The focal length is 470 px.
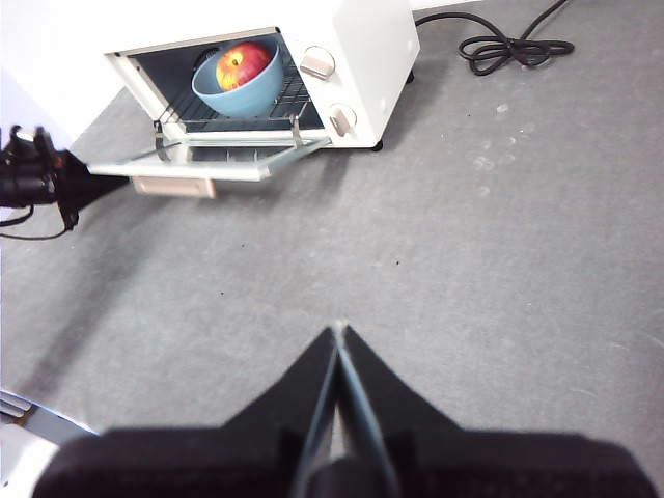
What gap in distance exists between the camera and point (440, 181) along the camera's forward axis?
0.56 metres

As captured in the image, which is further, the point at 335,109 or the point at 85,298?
the point at 85,298

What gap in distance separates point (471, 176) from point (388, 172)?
0.344 ft

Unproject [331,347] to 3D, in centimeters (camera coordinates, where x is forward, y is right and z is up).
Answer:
(11.2, -0.2, -2.4)

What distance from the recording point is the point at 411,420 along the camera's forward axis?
0.267 ft

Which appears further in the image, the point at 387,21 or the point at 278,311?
the point at 387,21

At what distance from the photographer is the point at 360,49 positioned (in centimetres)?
52.7

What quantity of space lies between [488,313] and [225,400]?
0.27 meters

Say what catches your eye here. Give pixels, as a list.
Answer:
- wire rack [197, 110]

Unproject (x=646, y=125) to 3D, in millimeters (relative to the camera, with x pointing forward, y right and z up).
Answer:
(507, 331, 133)

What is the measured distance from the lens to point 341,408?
0.370 ft

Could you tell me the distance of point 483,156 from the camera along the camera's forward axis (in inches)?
22.01

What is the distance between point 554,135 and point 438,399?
0.34m

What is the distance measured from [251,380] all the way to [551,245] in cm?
32.8

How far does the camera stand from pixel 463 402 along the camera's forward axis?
1.308 feet

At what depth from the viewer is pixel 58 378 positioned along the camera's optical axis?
57.0 cm

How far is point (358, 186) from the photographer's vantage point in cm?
59.8

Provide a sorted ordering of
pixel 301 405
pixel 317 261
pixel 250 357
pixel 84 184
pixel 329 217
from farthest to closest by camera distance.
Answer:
pixel 84 184 → pixel 329 217 → pixel 317 261 → pixel 250 357 → pixel 301 405
